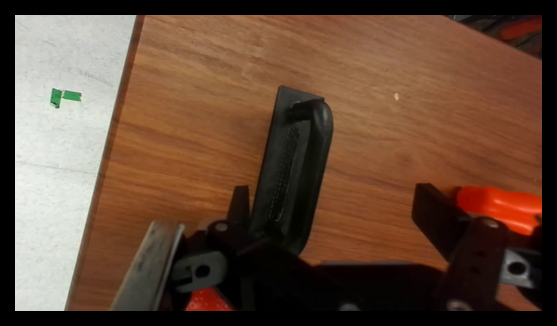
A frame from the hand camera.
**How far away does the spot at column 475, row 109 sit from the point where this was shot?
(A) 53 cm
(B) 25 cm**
(B) 25 cm

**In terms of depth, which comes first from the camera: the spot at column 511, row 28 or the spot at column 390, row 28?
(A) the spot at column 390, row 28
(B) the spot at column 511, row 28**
(A) the spot at column 390, row 28

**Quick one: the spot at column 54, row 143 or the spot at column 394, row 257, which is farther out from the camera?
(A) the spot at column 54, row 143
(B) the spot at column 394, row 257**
(A) the spot at column 54, row 143

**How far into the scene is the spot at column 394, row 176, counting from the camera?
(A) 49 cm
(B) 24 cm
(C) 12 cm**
(B) 24 cm

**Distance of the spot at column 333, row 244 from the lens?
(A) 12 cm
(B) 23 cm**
(B) 23 cm

